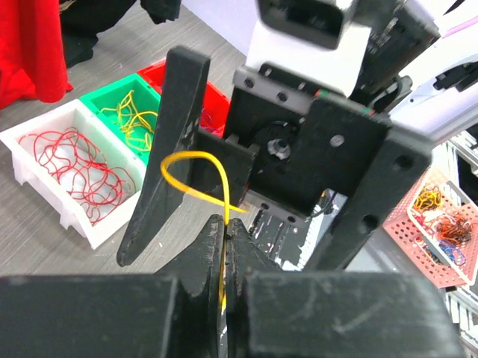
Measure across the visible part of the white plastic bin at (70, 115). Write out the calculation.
Actual span: about 12.9 cm
Opposite edges: (44, 197), (110, 131)
Span in the image = sqrt((110 - 44)^2 + (197 - 131)^2) = 93 px
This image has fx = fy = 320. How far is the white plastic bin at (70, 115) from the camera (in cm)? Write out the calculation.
Distance from the camera = focal length * actual span / span in the image = 320 * 12.9 / 93 = 44.4 cm
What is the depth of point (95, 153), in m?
0.510
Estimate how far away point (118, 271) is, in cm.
45.8
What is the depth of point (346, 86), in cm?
16.4
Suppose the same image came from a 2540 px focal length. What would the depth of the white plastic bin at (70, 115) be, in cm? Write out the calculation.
Distance from the camera = focal length * actual span / span in the image = 2540 * 12.9 / 93 = 352.3 cm
